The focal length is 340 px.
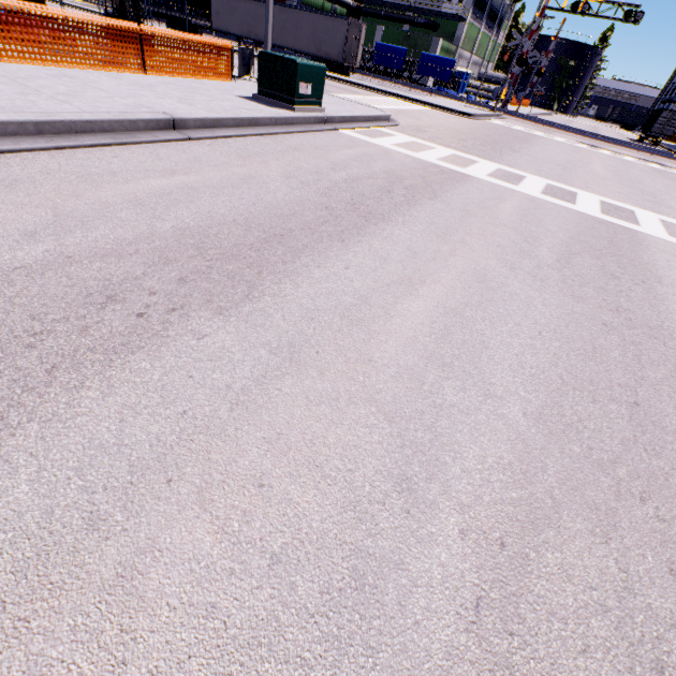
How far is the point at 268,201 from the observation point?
15.5 ft

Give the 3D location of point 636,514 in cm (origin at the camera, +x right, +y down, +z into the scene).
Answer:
(177, 104, 203)

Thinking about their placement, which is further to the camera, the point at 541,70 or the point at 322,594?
the point at 541,70

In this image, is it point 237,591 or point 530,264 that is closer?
point 237,591

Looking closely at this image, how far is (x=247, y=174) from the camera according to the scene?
17.8 ft

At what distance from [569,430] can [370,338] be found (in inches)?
62.1

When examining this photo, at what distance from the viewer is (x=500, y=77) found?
57.1 meters

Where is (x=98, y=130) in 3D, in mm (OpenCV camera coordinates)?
(-3734, -3229, 5356)

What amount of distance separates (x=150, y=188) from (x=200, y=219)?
1.03m

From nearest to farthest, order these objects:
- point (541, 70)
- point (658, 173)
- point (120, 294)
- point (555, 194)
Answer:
point (120, 294) → point (555, 194) → point (658, 173) → point (541, 70)

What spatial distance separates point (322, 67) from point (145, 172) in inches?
293

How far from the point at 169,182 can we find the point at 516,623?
544 centimetres

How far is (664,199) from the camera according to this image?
37.8ft

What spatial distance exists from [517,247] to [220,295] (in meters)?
4.47

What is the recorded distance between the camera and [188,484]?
1689mm

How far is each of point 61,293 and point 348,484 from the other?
2.50 meters

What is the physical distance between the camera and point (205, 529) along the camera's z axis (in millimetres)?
1554

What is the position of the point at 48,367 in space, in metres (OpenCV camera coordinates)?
(-1.72, 0.18, 2.05)

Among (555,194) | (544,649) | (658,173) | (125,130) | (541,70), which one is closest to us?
(544,649)

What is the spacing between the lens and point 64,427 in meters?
1.79

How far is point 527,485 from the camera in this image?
6.69 feet

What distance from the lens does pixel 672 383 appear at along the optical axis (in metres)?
3.15

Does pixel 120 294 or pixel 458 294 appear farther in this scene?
pixel 458 294
